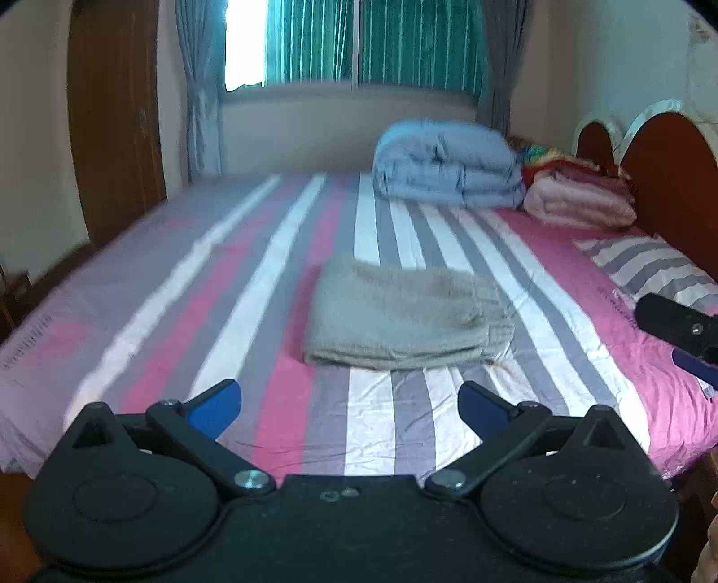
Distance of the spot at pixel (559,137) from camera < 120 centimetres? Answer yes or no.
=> no
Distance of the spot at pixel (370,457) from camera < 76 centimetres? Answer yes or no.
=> yes
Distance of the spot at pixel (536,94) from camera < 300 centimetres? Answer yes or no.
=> yes
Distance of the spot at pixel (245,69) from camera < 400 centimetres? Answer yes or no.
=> yes
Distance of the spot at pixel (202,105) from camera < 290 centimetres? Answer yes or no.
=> yes
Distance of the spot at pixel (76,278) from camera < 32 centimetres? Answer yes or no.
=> no
